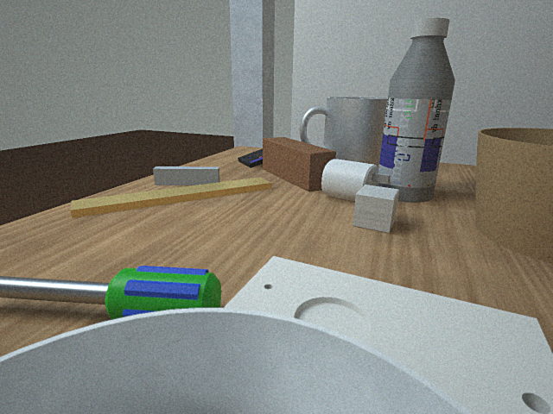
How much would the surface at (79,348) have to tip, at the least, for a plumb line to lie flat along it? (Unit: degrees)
1
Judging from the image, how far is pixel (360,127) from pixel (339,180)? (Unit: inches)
5
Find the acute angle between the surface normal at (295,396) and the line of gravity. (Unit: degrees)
83
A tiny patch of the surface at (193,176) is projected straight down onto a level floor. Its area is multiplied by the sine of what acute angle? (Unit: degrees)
0
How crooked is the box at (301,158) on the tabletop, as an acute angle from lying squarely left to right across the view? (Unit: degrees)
62
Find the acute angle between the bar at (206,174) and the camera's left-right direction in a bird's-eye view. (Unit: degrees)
2
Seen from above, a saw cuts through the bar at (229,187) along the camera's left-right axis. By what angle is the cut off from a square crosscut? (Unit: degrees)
61
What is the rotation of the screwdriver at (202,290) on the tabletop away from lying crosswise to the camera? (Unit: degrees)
5
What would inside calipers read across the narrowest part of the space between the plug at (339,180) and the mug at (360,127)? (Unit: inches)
3
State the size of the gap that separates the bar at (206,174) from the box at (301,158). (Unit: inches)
3
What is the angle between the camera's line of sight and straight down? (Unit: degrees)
70
